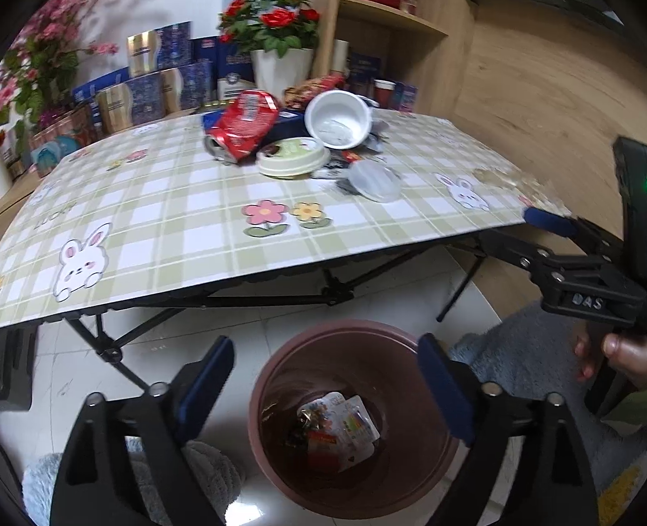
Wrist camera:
Operator: So which is further, the green-checked worktop at column 167, row 222 or the round brown plastic bin at column 280, row 376? Reply in plain English.
Robot: The farther one is the round brown plastic bin.
Operator: So which is further, pixel column 188, row 406 or pixel column 430, row 284? Reply in plain English.
Robot: The farther one is pixel column 430, row 284.
Operator: So which is further, pixel column 245, row 59 or pixel column 154, row 295? Reply in plain English.
Robot: The farther one is pixel column 245, row 59.
Operator: So which is further, pixel column 479, row 373 or pixel column 205, row 104? Reply in plain English.
Robot: The farther one is pixel column 205, row 104.
